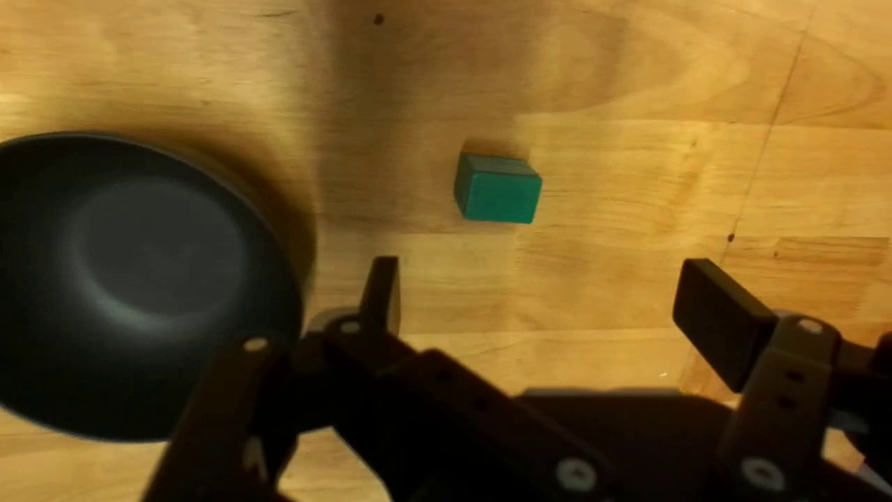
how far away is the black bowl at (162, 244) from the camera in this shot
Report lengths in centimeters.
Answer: 29.7 cm.
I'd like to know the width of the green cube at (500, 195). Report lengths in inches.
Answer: 2.0 in.
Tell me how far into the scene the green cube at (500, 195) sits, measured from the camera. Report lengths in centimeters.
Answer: 28.2 cm.
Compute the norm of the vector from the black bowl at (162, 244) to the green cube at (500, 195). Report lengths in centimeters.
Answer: 19.8 cm.
